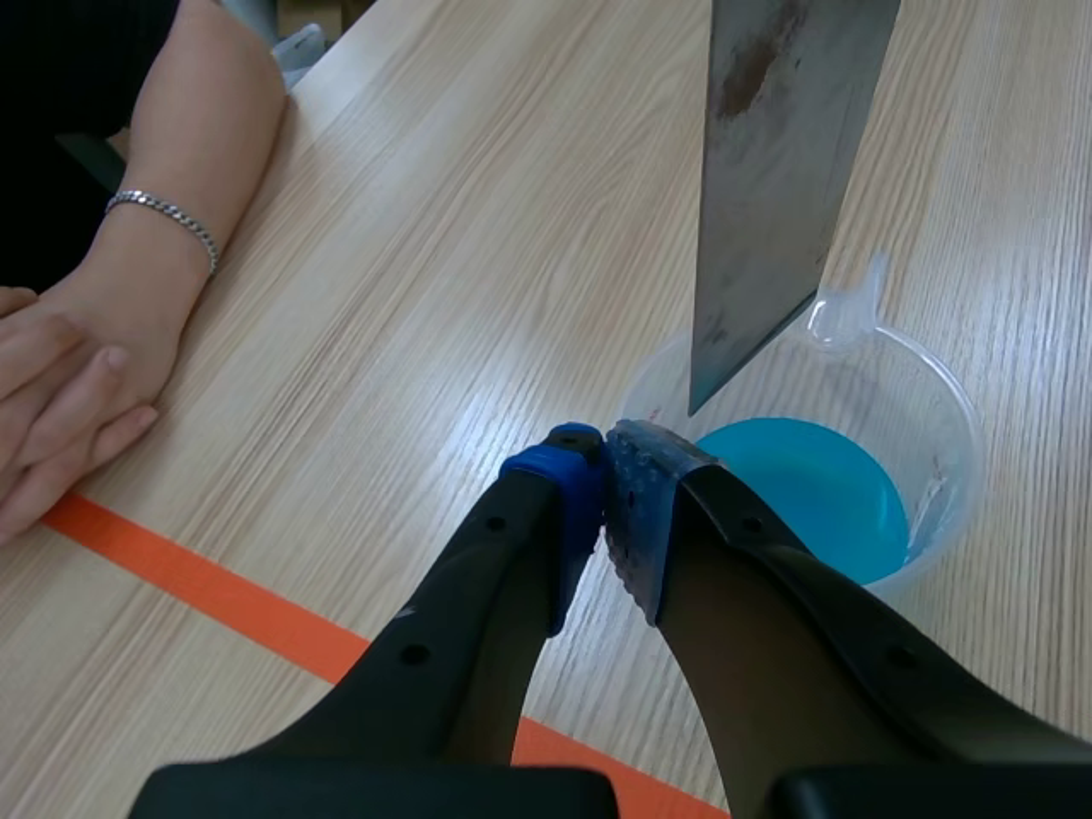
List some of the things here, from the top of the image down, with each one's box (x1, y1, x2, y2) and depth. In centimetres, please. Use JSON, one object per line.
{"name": "metal blade", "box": [689, 0, 899, 415], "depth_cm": 9.2}
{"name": "silver chain bracelet", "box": [106, 189, 220, 276], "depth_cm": 38.6}
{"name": "clear plastic cup", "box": [621, 258, 983, 595], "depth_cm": 21.2}
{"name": "blue liquid", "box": [698, 418, 909, 585], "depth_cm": 23.4}
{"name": "orange tape strip", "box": [44, 495, 725, 819], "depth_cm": 27.2}

